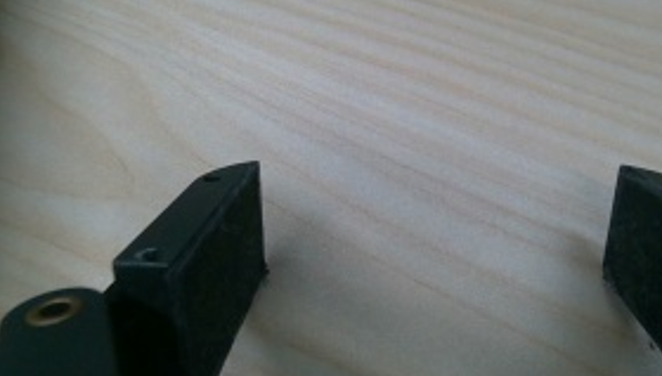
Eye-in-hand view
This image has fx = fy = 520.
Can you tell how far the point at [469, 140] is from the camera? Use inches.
4.6 in
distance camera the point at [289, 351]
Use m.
0.100 m
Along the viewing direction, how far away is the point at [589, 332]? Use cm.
9.6 cm
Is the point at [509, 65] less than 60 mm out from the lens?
no
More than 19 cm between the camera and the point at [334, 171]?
no
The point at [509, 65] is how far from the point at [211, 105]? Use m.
0.075 m
